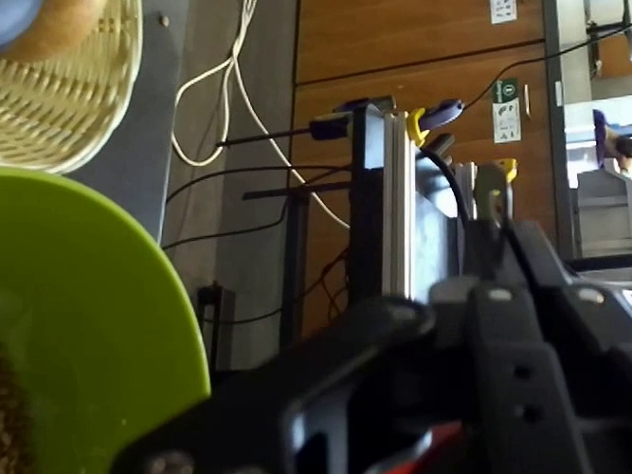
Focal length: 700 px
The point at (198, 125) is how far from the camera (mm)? around 1913 millimetres
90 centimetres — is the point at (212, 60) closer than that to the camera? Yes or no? no
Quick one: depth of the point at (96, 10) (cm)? around 29.0 centimetres
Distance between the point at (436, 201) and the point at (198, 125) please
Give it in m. around 1.207 metres
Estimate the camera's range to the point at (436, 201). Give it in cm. around 82.8 centimetres
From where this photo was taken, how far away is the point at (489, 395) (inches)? around 3.6 inches
